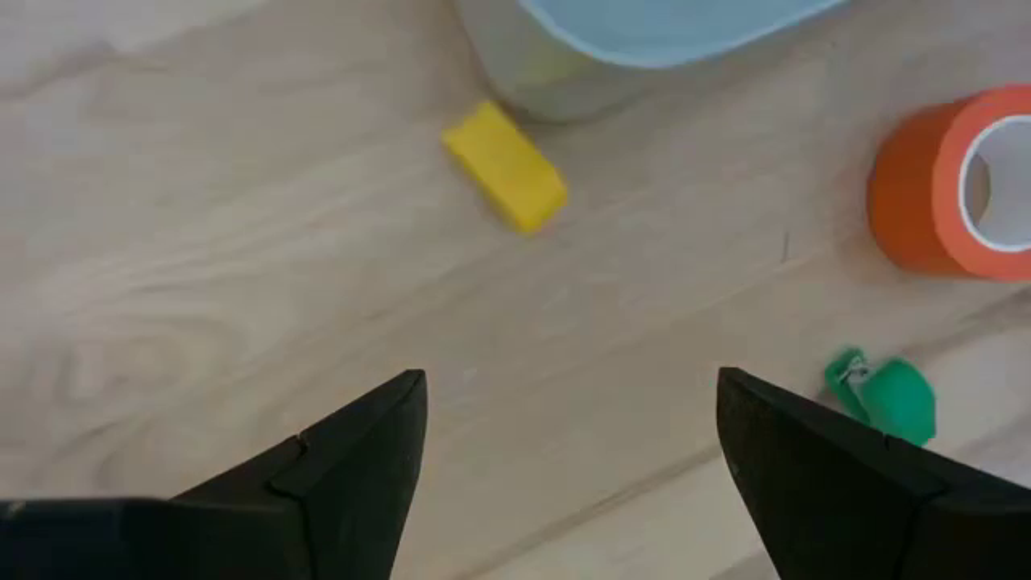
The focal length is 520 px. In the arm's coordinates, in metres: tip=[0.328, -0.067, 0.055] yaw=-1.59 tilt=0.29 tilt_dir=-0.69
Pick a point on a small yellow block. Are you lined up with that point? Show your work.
Small yellow block: at (506, 163)
Going straight down, the gripper lands at: (516, 331)
Gap right in the picture: about -0.006 m
Gap up in the picture: about 0.051 m
Picture right, in the arm's axes = (cos(yaw), sin(yaw)) = (cos(-1.59), sin(-1.59)) = (-0.019, -1.000)
Picture up, in the arm's axes = (-sin(yaw), cos(yaw)) = (1.000, -0.019)
Move = gap right * picture right + gap up * picture up = -0.006 * (-0.019, -1.000) + 0.051 * (1.000, -0.019) = (0.051, 0.005) m
Goal = tip + move = (0.328, -0.067) + (0.051, 0.005) = (0.379, -0.062) m
Length of the move = sqrt(0.051^2 + 0.005^2) = 0.051 m
Lined up (within 0.02 m)? 0.051 >= 0.02, so no
